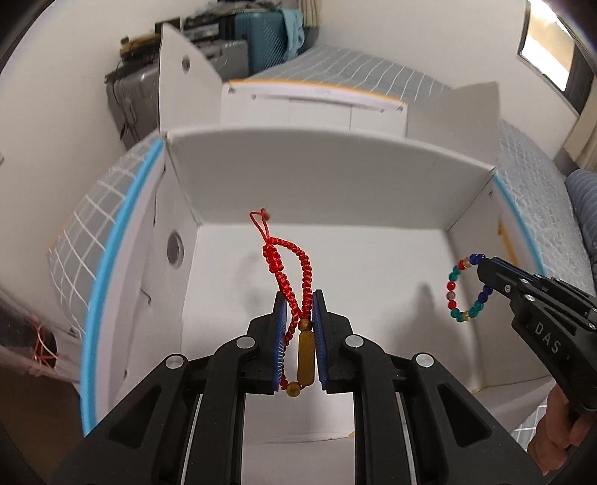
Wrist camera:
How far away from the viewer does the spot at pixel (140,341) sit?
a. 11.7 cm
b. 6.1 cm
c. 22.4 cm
a. 11.7 cm
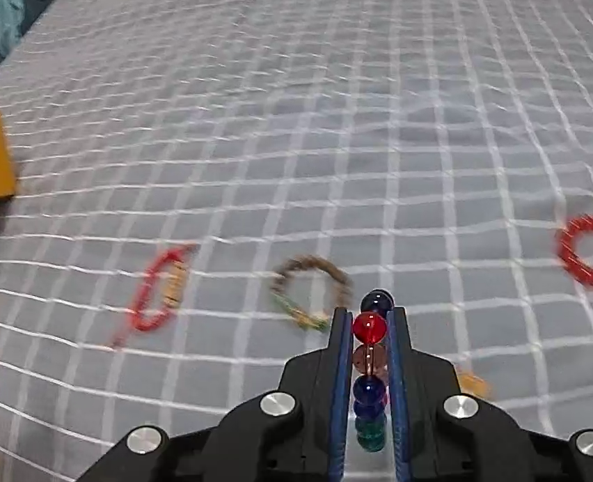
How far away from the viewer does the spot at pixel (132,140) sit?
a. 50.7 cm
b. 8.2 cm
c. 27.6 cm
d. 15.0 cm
a. 50.7 cm
